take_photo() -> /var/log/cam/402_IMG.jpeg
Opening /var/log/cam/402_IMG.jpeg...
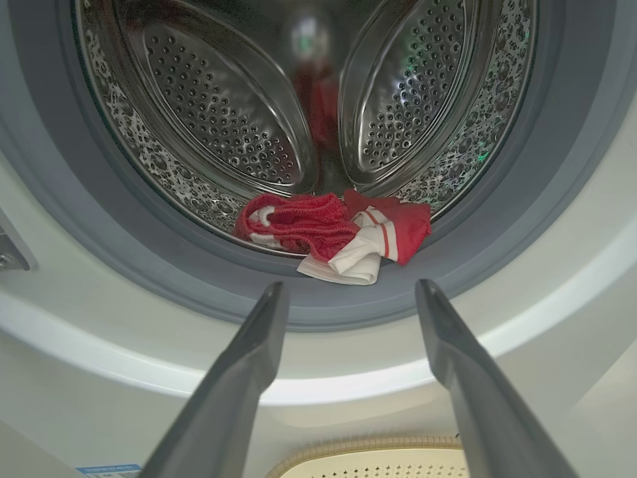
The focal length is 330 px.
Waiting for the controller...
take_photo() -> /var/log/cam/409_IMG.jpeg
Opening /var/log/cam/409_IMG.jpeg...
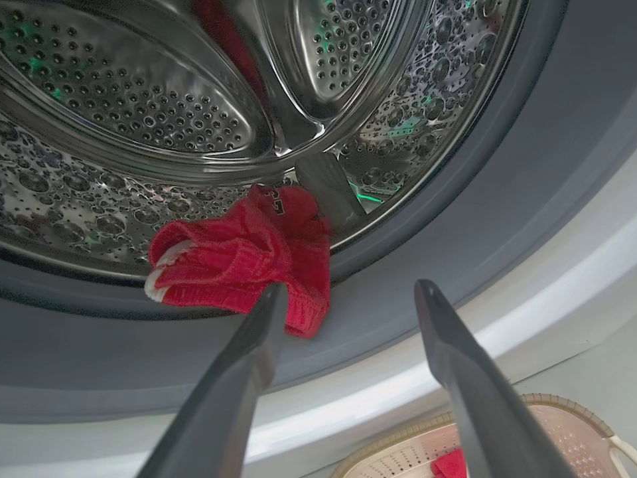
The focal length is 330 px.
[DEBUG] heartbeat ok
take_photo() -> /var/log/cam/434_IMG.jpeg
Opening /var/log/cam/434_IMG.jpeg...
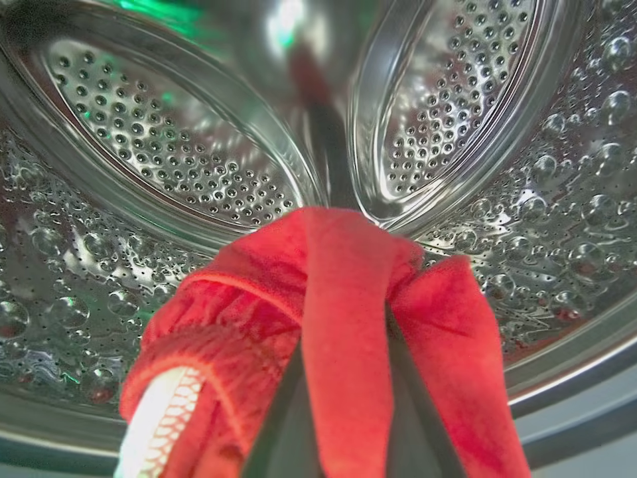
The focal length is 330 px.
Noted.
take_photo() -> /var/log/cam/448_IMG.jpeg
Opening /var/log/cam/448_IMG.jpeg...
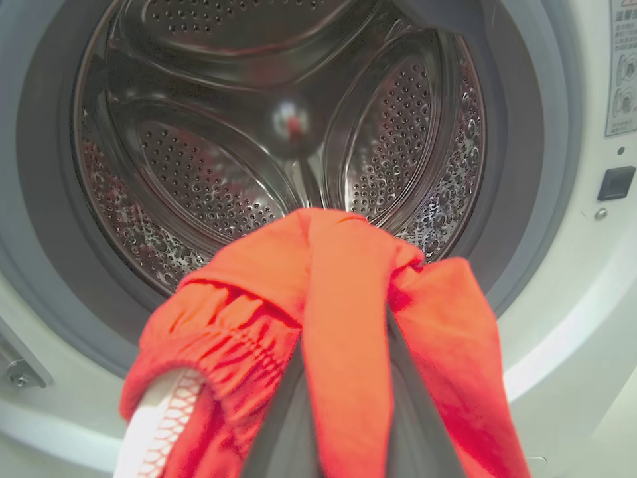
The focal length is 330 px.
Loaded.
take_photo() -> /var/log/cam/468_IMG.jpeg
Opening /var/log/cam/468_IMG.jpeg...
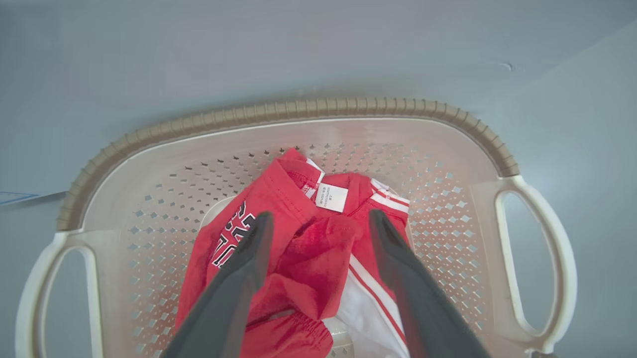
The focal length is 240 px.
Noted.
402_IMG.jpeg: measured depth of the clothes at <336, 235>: 28 centimetres
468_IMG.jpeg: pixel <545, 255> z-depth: 34 centimetres
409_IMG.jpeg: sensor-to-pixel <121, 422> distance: 18 centimetres
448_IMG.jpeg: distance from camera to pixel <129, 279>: 26 centimetres
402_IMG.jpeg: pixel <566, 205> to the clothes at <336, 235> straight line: 17 centimetres
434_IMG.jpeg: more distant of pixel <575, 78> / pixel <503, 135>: pixel <503, 135>
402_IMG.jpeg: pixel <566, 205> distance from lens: 19 centimetres
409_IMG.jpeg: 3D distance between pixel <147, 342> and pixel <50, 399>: 5 centimetres
